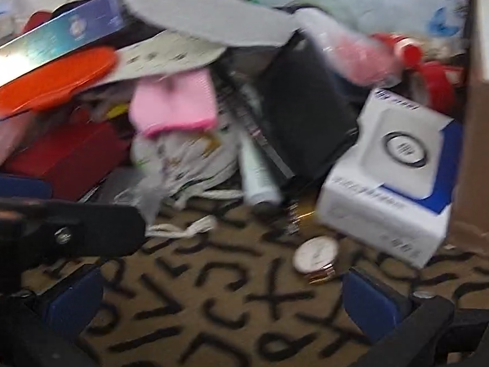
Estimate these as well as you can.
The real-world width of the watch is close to 2.6 centimetres.
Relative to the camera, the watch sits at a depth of 23.1 centimetres.
